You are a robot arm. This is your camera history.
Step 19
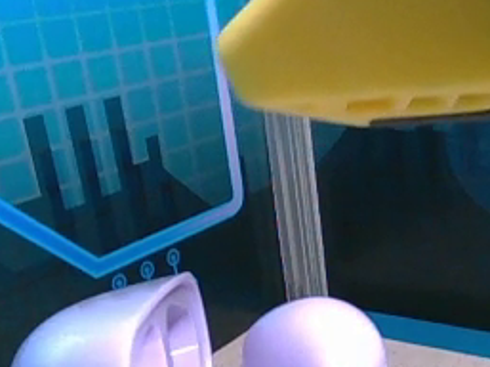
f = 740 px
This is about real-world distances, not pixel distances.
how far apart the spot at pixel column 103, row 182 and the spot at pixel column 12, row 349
Roughly 6.7 inches
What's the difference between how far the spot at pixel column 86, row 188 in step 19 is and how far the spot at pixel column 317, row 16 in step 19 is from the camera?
Roughly 21.4 inches
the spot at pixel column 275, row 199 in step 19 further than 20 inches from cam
Yes
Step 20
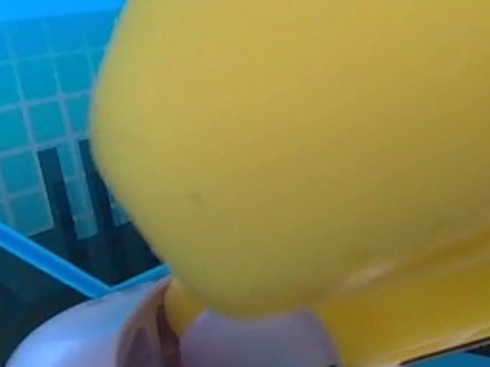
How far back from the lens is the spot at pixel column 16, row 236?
Roughly 24.8 inches
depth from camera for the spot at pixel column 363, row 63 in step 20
Roughly 1.3 inches
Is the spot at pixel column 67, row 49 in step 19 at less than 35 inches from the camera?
Yes
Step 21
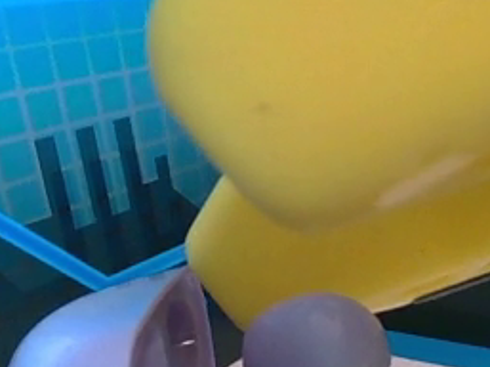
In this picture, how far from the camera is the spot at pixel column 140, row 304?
Roughly 2.7 inches
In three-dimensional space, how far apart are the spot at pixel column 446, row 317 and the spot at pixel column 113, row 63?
Roughly 17.7 inches
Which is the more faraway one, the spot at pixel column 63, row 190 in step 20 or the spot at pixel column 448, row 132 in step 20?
The spot at pixel column 63, row 190 in step 20
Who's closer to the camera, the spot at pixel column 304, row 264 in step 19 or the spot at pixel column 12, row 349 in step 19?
The spot at pixel column 12, row 349 in step 19
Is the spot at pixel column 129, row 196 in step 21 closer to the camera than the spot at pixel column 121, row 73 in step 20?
No
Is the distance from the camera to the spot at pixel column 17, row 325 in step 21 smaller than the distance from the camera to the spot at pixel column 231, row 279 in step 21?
No
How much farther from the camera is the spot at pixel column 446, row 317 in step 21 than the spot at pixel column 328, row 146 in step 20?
31.0 inches
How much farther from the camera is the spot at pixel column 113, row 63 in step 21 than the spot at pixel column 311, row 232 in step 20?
26.5 inches
